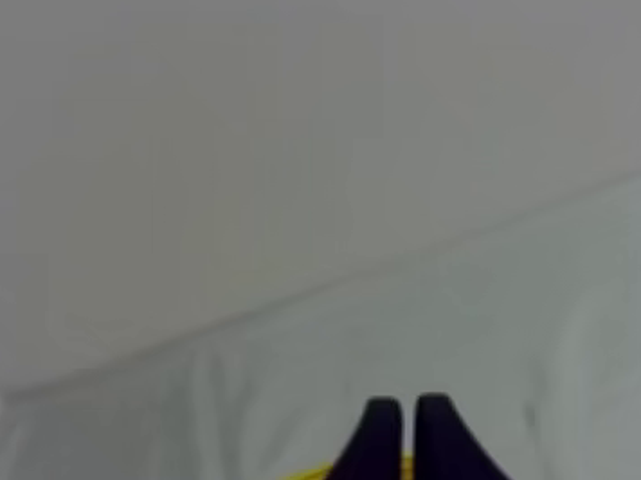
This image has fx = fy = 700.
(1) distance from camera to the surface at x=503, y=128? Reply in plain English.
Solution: The camera's distance to the surface at x=503, y=128 comes out to 0.62 metres.
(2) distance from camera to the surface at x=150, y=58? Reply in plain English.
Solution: The camera's distance to the surface at x=150, y=58 comes out to 0.54 metres.
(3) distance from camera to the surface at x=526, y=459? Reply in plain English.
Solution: The camera's distance to the surface at x=526, y=459 comes out to 0.52 metres.
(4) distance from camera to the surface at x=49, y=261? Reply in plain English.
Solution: The camera's distance to the surface at x=49, y=261 comes out to 0.64 metres.
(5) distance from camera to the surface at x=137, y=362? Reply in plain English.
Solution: The camera's distance to the surface at x=137, y=362 comes out to 0.73 metres.
